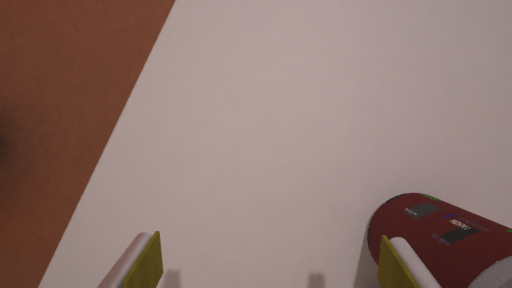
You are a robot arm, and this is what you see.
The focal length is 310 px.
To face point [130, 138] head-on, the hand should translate one hundred nine millimetres to the left and nineteen millimetres up.
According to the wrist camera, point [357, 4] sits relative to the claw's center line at one hundred seventeen millimetres up.
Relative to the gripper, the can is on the right.
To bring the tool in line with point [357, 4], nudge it right.
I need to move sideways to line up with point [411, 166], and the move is one hundred five millimetres to the right.
